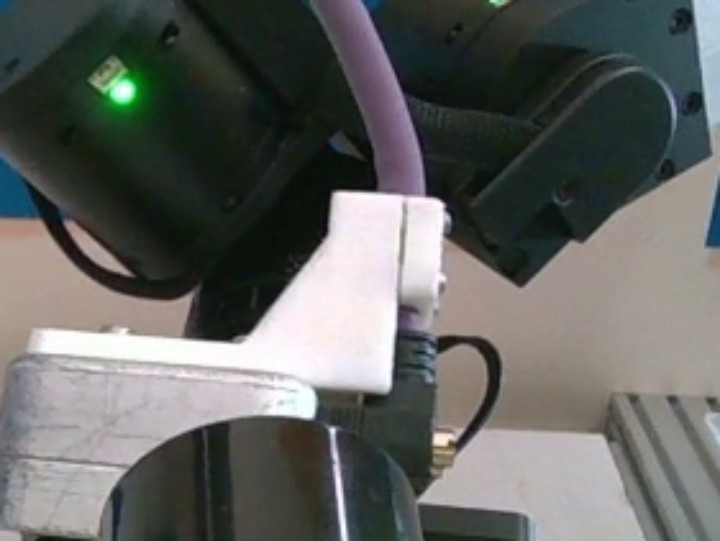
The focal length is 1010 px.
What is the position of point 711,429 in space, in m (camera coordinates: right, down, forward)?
(0.253, 0.116, 0.758)

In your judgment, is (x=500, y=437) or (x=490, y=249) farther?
(x=500, y=437)

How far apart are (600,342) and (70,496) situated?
696 mm

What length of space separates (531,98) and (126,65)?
93 millimetres

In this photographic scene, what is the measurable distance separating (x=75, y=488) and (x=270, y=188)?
0.349 ft

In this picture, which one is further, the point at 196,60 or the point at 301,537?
the point at 196,60

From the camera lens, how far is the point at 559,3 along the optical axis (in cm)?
23.8

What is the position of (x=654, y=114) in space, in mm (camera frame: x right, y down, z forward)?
(66, -35, 237)

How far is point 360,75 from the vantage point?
0.168 metres

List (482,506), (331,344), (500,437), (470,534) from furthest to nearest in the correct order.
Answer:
1. (500,437)
2. (482,506)
3. (470,534)
4. (331,344)

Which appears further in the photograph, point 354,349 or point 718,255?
point 718,255

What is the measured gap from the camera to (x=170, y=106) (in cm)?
20.3

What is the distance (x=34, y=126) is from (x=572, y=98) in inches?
4.55

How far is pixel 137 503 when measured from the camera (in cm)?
8.4

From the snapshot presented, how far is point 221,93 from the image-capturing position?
0.688ft

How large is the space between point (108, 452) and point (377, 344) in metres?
0.039

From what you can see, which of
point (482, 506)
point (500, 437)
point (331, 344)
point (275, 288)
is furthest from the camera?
point (500, 437)

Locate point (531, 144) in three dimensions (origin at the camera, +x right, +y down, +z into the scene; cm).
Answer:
(3.7, -2.7, 22.6)

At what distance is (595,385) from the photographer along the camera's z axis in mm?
801

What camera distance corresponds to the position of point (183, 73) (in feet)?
0.666

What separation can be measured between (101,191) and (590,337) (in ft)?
2.055

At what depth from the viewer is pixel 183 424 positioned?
12.7cm

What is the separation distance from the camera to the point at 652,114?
237 millimetres
